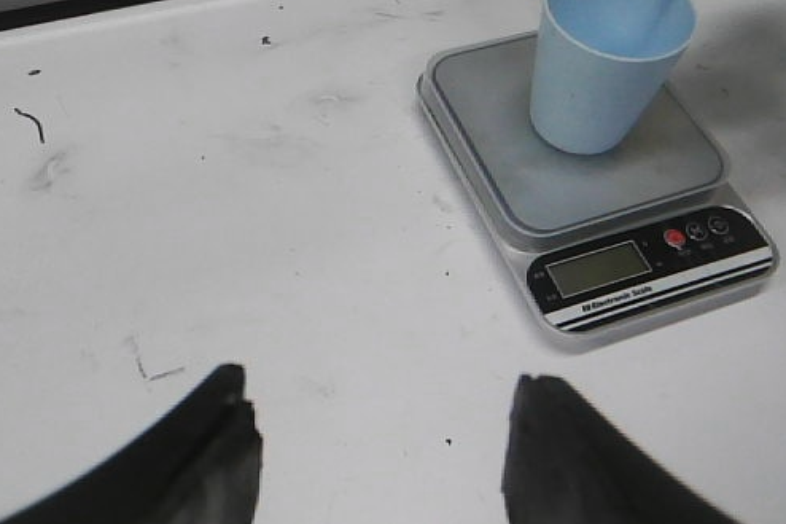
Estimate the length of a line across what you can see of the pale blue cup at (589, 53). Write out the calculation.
Real span ≈ 6.6 cm
Edges: (537, 42), (669, 72)
Apparent span = √((669 − 537)² + (72 − 42)²) = 135 px
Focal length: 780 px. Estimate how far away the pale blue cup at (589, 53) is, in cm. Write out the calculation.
Depth = focal length × real span ÷ apparent span = 780 × 6.6 ÷ 135 = 38.1 cm
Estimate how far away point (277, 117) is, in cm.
49.2
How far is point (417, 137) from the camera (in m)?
0.491
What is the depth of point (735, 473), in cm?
38.1
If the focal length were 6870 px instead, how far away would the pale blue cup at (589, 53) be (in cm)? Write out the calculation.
Depth = focal length × real span ÷ apparent span = 6870 × 6.6 ÷ 135 = 335.9 cm
